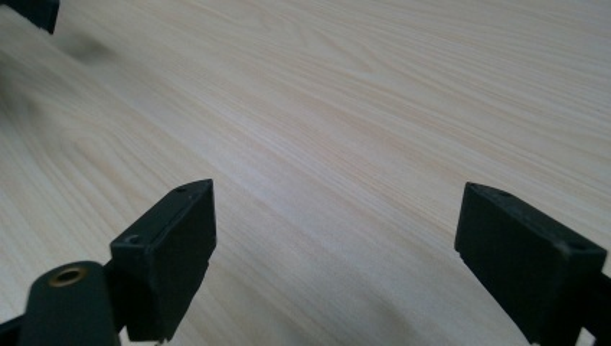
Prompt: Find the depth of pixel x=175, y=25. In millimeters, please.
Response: 261 mm

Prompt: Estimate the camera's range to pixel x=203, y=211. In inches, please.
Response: 3 in

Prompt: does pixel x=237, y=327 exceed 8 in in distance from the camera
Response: no

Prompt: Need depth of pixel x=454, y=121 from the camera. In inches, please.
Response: 8 in

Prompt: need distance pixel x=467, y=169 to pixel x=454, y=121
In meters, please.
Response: 0.04 m

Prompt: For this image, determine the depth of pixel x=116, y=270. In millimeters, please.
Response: 62 mm

